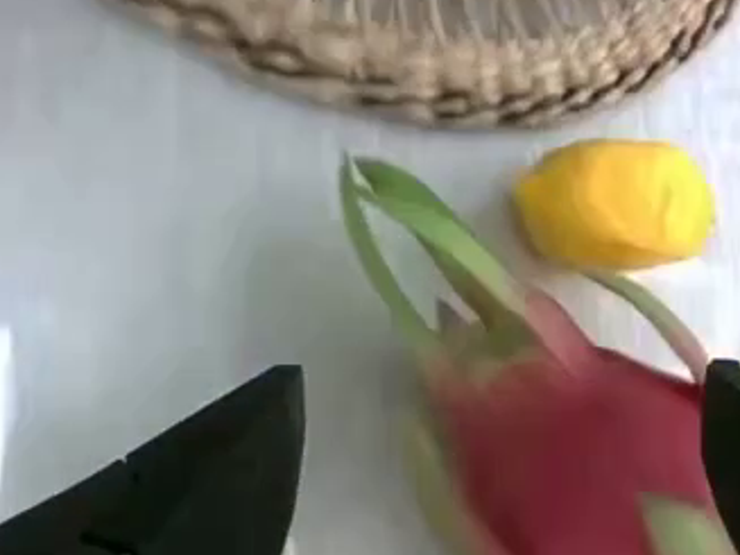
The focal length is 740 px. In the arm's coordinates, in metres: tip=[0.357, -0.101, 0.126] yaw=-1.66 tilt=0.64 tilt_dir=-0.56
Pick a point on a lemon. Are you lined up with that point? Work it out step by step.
Lemon: pixel (618, 205)
Where the gripper would land, going straight down: (350, 416)
Gap right in the image ≈ 0.074 m
Gap up in the image ≈ 0.065 m
Image right, in the arm's axes = (cos(yaw), sin(yaw)) = (cos(-1.66), sin(-1.66)) = (-0.089, -0.996)
Image up, in the arm's axes = (-sin(yaw), cos(yaw)) = (0.996, -0.089)
Move = gap right × image right + gap up × image up = 0.074 × (-0.089, -0.996) + 0.065 × (0.996, -0.089) = (0.058, -0.079) m
Goal = tip + move = (0.357, -0.101) + (0.058, -0.079) = (0.415, -0.180) m
Length of the move = √(0.058² + (-0.079)²) = 0.098 m
Lined up (within 0.02 m)? 0.098 ≥ 0.02, so no
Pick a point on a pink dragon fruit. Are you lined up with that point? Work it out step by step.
Pink dragon fruit: pixel (600, 488)
Where the gripper would land, going straight down: (350, 416)
Gap right in the image ≈ 0.046 m
Gap up in the image ≈ -0.017 m
Image right, in the arm's axes = (cos(yaw), sin(yaw)) = (cos(-1.66), sin(-1.66)) = (-0.089, -0.996)
Image up, in the arm's axes = (-sin(yaw), cos(yaw)) = (0.996, -0.089)
Move = gap right × image right + gap up × image up = 0.046 × (-0.089, -0.996) + (-0.017) × (0.996, -0.089) = (-0.021, -0.044) m
Goal = tip + move = (0.357, -0.101) + (-0.021, -0.044) = (0.336, -0.145) m
Length of the move = √((-0.021)² + (-0.044)²) = 0.049 m
Lined up (within 0.02 m)? 0.049 ≥ 0.02, so no
